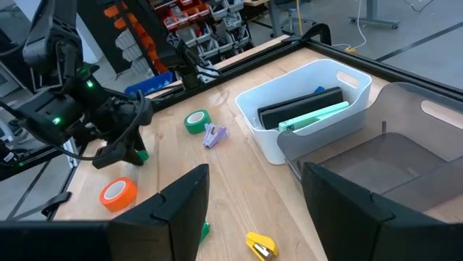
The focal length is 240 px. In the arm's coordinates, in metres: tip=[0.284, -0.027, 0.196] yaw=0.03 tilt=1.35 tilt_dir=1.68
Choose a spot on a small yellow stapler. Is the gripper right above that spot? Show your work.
Small yellow stapler: at (261, 243)
Where the gripper would land: below the image
Gap right in the image ≈ -0.041 m
Gap up in the image ≈ 0.074 m
Image right, in the arm's axes = (cos(yaw), sin(yaw)) = (cos(0.03), sin(0.03)) = (1.000, 0.030)
Image up, in the arm's axes = (-sin(yaw), cos(yaw)) = (-0.030, 1.000)
Move = gap right · image right + gap up · image up = -0.041 · (1.000, 0.030) + 0.074 · (-0.030, 1.000) = (-0.043, 0.073) m
New position = tip + move = (0.284, -0.027) + (-0.043, 0.073) = (0.241, 0.046) m
Length of the move = √((-0.043)² + 0.073²) = 0.085 m
Lined up (within 0.02 m)? 0.085 ≥ 0.02, so no
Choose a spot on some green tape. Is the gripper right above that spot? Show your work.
Green tape: at (198, 118)
Where the gripper would land: below the image
Gap right in the image ≈ -0.151 m
Gap up in the image ≈ 0.382 m
Image right, in the arm's axes = (cos(yaw), sin(yaw)) = (cos(0.03), sin(0.03)) = (1.000, 0.030)
Image up, in the arm's axes = (-sin(yaw), cos(yaw)) = (-0.030, 1.000)
Move = gap right · image right + gap up · image up = -0.151 · (1.000, 0.030) + 0.382 · (-0.030, 1.000) = (-0.162, 0.377) m
New position = tip + move = (0.284, -0.027) + (-0.162, 0.377) = (0.122, 0.350) m
Length of the move = √((-0.162)² + 0.377²) = 0.410 m
Lined up (within 0.02 m)? 0.410 ≥ 0.02, so no
